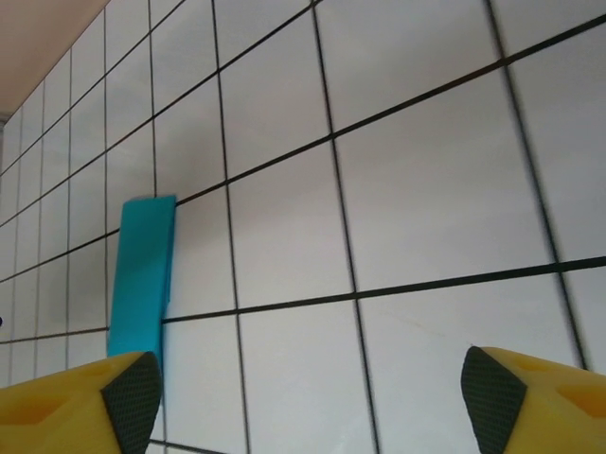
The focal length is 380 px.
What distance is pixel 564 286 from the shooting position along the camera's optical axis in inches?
6.15

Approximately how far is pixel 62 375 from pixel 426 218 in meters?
0.169

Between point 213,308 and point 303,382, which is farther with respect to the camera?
point 213,308

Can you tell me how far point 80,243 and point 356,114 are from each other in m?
0.384

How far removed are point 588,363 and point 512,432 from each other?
0.107 meters

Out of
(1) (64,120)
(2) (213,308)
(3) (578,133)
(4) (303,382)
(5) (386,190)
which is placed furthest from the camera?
(1) (64,120)

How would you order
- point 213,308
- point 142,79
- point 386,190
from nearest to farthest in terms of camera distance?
point 386,190 < point 213,308 < point 142,79

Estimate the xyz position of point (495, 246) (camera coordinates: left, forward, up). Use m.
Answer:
(-0.090, 0.174, -0.007)

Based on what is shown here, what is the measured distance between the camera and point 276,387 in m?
0.244

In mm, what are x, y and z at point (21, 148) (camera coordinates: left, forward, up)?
(476, 626, 139)

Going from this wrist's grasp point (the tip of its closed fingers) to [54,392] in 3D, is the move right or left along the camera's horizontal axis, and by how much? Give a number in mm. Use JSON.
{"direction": "left", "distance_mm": 50}

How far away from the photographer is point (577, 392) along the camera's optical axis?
70mm

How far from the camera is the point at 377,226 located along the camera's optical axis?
0.695 feet

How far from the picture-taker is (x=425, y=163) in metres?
0.198

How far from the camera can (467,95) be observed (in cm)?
18.8

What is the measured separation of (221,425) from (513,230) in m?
0.236

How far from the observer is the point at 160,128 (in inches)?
14.22

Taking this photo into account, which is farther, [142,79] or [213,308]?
[142,79]

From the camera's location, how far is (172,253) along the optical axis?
329 millimetres

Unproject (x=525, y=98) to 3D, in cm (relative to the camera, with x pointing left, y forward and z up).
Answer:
(-10.4, 17.2, 6.1)

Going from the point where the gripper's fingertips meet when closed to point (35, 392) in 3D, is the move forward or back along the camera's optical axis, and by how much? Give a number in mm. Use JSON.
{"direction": "back", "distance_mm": 22}

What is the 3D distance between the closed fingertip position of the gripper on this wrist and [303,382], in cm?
15.2

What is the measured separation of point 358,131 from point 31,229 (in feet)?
1.821

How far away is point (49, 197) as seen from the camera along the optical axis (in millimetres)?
524

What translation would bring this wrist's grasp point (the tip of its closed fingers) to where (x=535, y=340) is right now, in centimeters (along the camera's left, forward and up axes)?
(-9.9, 6.8, -1.3)

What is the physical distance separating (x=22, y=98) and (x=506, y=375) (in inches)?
33.38

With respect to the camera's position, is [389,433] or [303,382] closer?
[389,433]
